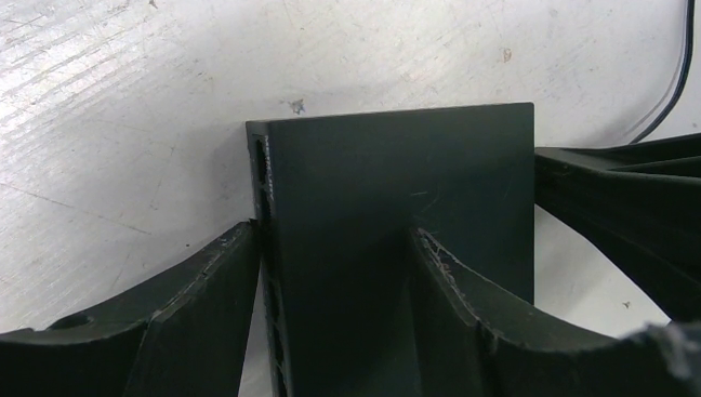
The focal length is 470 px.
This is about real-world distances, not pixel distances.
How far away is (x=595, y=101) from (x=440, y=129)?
0.11m

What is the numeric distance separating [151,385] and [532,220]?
14.5 cm

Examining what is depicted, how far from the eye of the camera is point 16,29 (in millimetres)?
117

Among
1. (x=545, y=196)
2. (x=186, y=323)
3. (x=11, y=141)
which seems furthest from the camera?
(x=545, y=196)

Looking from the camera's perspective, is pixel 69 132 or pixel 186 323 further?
pixel 69 132

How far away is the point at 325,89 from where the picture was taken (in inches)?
6.18

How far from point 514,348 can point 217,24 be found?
4.91 inches

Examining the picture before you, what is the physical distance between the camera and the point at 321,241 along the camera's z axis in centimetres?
14.0

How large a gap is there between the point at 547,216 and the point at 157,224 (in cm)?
16.6

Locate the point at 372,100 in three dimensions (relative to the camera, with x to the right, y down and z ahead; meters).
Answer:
(0.008, -0.035, 0.166)

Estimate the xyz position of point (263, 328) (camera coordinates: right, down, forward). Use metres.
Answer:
(-0.029, 0.044, 0.159)

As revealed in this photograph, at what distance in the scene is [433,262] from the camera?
0.11m

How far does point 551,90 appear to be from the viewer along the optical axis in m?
0.20

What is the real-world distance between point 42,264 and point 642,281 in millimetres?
181

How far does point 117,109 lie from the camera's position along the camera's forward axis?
130 millimetres

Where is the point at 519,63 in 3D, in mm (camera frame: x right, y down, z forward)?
(71, -57, 194)

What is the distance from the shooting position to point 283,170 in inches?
5.19

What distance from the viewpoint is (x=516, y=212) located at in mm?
172

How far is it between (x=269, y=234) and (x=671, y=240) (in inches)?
4.78

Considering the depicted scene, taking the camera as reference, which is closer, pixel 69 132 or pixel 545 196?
pixel 69 132

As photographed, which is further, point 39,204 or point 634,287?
point 634,287

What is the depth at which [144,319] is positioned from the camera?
0.246ft

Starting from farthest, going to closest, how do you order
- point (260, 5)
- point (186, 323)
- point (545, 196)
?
point (545, 196) > point (260, 5) > point (186, 323)
